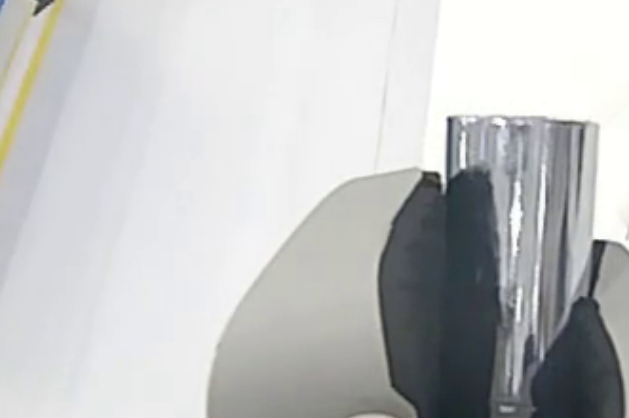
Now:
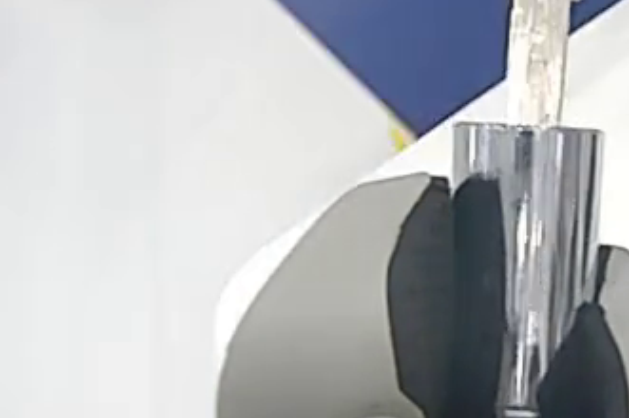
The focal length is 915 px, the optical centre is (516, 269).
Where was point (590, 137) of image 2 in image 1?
moved
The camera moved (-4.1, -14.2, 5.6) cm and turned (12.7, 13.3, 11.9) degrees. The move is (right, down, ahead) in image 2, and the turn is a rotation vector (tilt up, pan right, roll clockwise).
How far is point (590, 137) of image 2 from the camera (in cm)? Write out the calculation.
Same point in image 1: it moved, so can't triangulate
Depth by eye ≈ 11.0 cm
